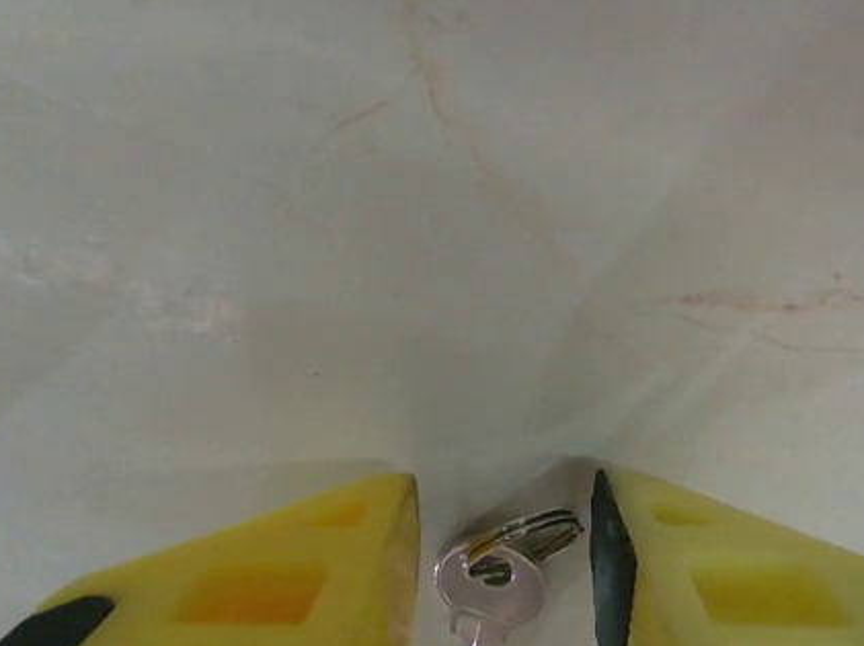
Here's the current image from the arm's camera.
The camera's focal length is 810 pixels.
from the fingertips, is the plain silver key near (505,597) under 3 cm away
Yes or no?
Yes.

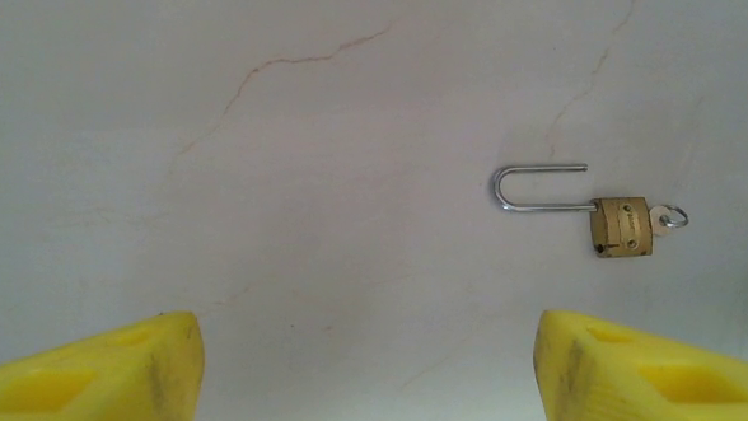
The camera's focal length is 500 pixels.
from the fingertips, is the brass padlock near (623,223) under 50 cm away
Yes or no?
Yes.

